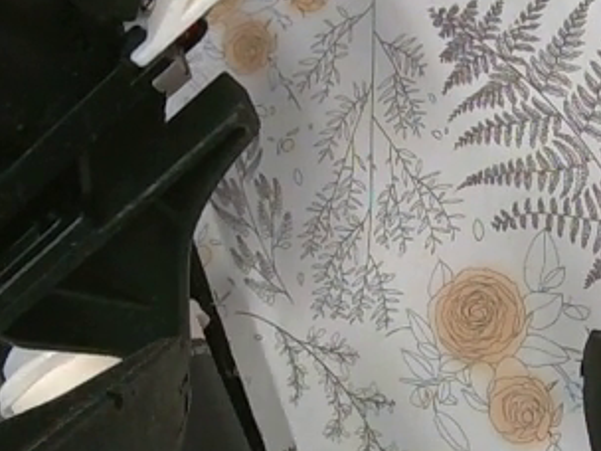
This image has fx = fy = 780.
Operator: If you stretched a string from the surface at column 408, row 88 straight to the surface at column 113, row 212, how long would it be? A rough figure will do. Reply in plain English.
Robot: My estimate is 7 inches.
Operator: Distance of the surface at column 163, row 230 from camera < 20 inches? (Y/N)
Robot: Y.
Operator: How far is the surface at column 289, row 200 from where the picture was taken? A rough figure will do. Reply in plain English.
Robot: 14 inches or so.
Operator: the depth at the surface at column 408, row 88? A rough figure will do. Reply in plain English.
Robot: The surface at column 408, row 88 sits about 14 inches away.
Operator: Distance between the surface at column 568, row 149 and the surface at column 163, row 230 please
A rough figure will do. Reply in plain English.
Robot: Just about 7 inches.
Operator: does the surface at column 137, row 299 sit further than 8 inches away from the lens
(Y/N)
Robot: Y.
Operator: Could you estimate how far the surface at column 568, row 149 is from the camera? A rough figure will do. Reply in plain English.
Robot: 12 inches.
